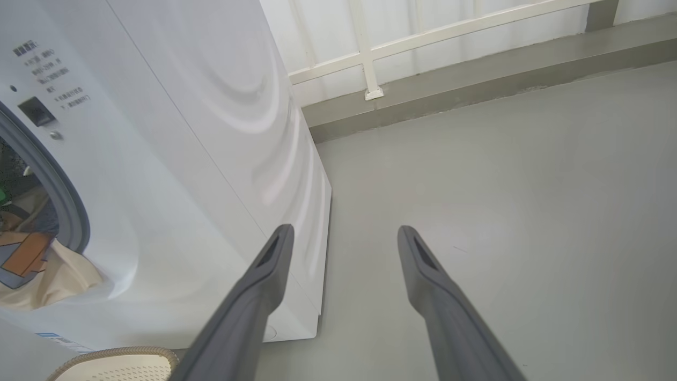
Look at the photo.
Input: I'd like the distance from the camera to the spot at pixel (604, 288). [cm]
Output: 36.0 cm
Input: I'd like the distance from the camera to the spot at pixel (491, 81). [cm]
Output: 85.9 cm
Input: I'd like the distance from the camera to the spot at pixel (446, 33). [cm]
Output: 85.6 cm
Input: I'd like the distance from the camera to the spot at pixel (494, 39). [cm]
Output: 94.6 cm
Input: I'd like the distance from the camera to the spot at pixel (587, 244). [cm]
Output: 41.7 cm
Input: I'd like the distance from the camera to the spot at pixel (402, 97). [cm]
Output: 93.9 cm
